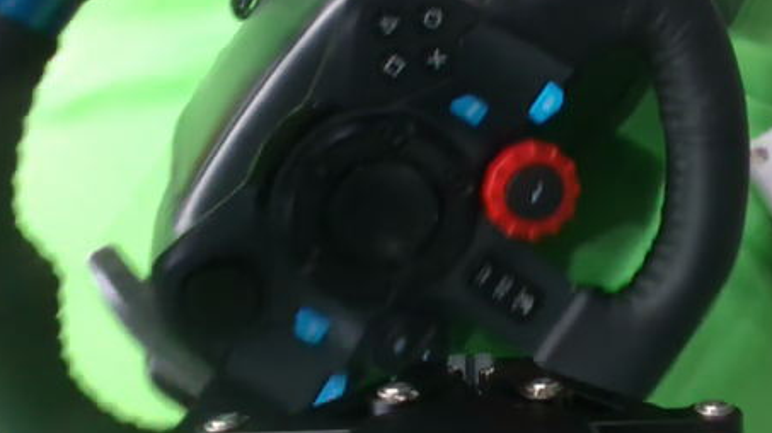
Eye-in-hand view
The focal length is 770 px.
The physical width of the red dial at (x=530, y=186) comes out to 1.4 in.
